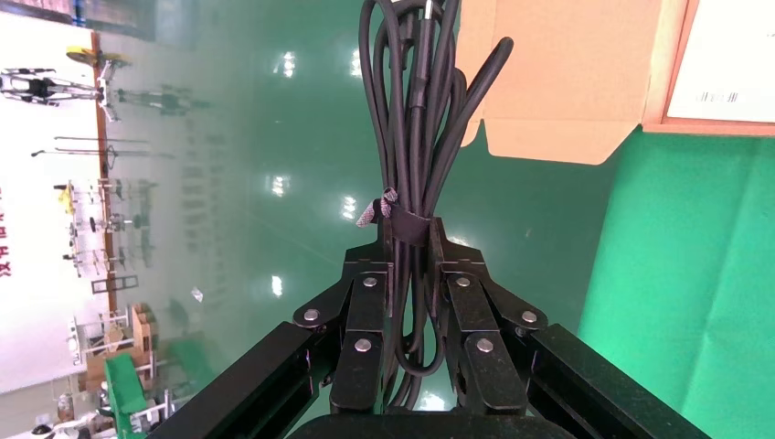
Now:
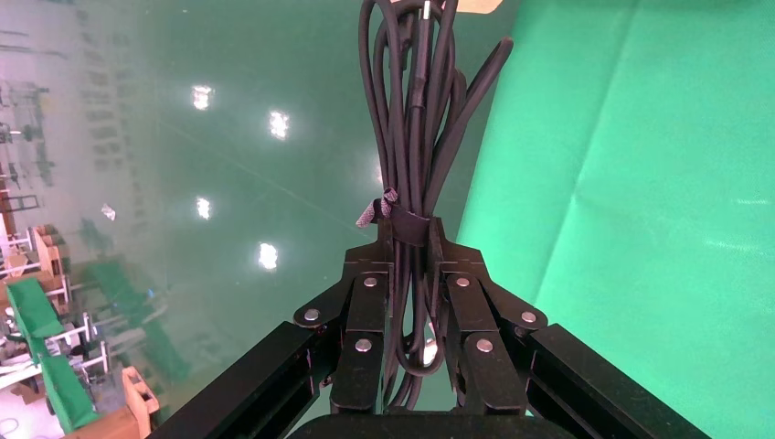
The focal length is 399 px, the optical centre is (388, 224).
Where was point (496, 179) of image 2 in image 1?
[611, 308]
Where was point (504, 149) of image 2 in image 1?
[618, 279]
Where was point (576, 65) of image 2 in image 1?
[692, 204]
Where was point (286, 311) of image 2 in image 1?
hidden
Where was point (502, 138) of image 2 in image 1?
[615, 268]
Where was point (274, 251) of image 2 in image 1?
hidden
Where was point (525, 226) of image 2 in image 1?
[649, 359]
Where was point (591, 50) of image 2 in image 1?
[708, 191]
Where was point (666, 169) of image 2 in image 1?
out of view
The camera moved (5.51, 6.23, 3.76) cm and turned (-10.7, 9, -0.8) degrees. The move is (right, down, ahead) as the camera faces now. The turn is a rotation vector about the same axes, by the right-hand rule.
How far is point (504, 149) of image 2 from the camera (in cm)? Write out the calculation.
Match in image 1: (618, 279)
Lens distortion: small
Corrected for the turn = (618, 279) rotated by (10.7, -9, 0.8) degrees = (539, 205)
Disparity in y = 205 - 149 = 56 px
Pixels from centre = 205 - 224 = -19 px
Depth = (focal length · move down - pixels from centre · move ahead) / disparity = (399 · 6.23 - (-19) · 3.76) / 56 = (2485.77 - (-71.44)) / 56 = 2557.21 / 56 = 45.7 cm
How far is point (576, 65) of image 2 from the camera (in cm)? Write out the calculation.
Match in image 1: (692, 204)
Lens distortion: small
Corrected for the turn = (692, 204) rotated by (10.7, -9, 0.8) degrees = (609, 137)
Disparity in y = 137 - 65 = 72 px
Pixels from centre = 137 - 224 = -87 px
Depth = (focal length · move down - pixels from centre · move ahead) / disparity = (399 · 6.23 - (-87) · 3.76) / 72 = (2485.77 - (-327.12)) / 72 = 2812.89 / 72 = 39.1 cm
